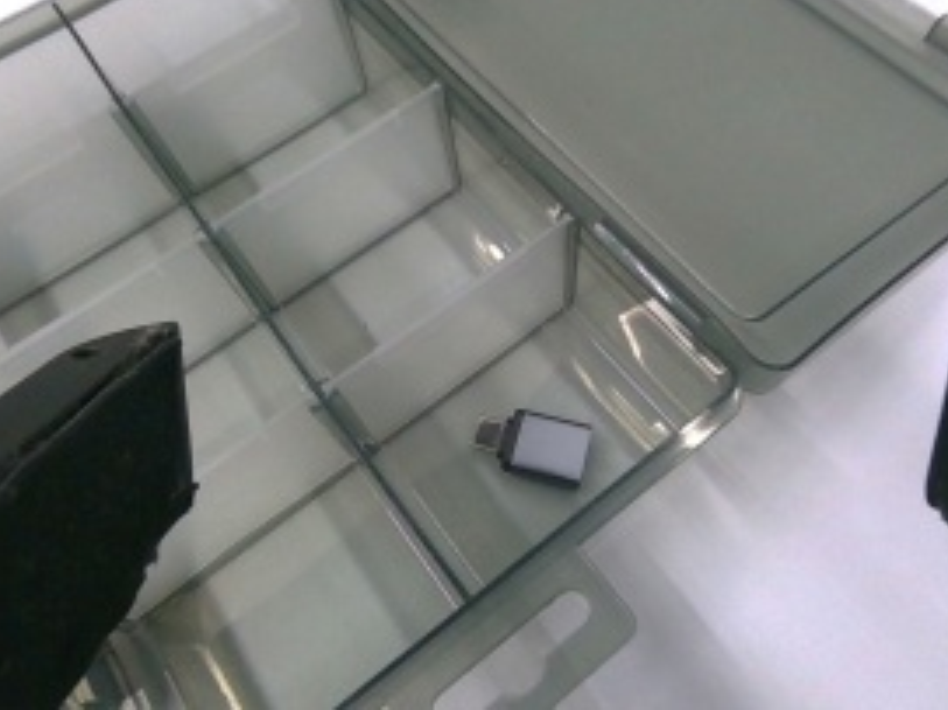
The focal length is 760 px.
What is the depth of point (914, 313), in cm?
19.2
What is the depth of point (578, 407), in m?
0.18
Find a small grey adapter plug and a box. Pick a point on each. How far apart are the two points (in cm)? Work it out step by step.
Small grey adapter plug: at (536, 442), depth ≈ 17.6 cm
Box: at (271, 19), depth ≈ 19.6 cm
Offset in the image plane ≈ 12.5 cm
Depth offset = 19.6 - 17.6 = 2.0 cm
Total distance = sqrt(offset in the image plane^2 + depth offset^2) = sqrt(12.5^2 + 2.0^2) = 12.7 cm
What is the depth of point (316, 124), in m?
0.23
